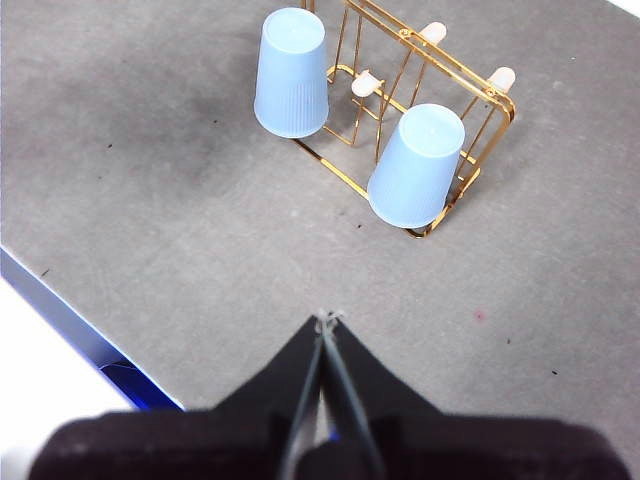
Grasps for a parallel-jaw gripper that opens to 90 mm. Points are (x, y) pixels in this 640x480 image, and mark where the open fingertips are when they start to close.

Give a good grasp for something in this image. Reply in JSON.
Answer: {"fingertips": [[377, 140], [463, 179]]}

